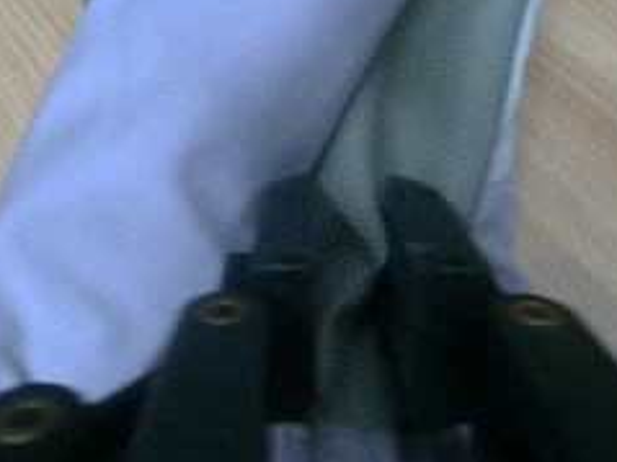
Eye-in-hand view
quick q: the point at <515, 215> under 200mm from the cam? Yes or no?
yes
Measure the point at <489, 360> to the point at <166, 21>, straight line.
68mm
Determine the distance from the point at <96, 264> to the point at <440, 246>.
50mm
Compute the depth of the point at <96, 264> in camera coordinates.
84mm
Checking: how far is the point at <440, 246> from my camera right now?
79mm
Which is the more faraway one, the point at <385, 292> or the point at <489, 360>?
the point at <385, 292>
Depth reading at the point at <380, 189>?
98mm
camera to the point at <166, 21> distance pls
86mm
